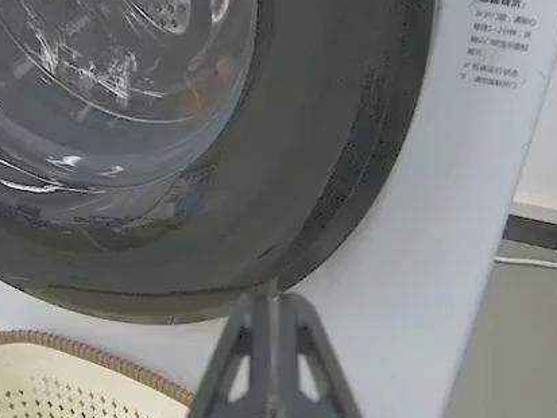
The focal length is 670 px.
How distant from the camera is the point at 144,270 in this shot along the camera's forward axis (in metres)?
0.461

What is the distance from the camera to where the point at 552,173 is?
960 millimetres

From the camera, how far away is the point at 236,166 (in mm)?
399

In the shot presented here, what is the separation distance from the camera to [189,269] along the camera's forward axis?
0.445m

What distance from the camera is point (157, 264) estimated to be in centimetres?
45.5

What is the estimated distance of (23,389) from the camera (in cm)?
62.5

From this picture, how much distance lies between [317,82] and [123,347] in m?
0.349

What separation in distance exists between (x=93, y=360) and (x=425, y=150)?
0.365 metres

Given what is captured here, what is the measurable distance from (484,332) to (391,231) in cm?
48.8

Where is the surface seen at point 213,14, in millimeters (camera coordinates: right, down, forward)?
(-41, -120, 422)

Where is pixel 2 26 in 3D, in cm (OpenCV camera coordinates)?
(-20.5, -13.5, 49.7)

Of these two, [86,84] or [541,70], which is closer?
[541,70]

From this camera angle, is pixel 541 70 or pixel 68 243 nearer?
pixel 541 70

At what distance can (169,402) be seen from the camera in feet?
1.866

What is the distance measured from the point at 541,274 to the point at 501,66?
0.676 meters

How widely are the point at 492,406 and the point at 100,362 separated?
0.449 m

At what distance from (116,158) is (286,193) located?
17.4 centimetres

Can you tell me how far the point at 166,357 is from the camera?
57.6 centimetres

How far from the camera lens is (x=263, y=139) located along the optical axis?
0.382 meters

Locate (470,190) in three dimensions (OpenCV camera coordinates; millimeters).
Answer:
(113, -10, 399)
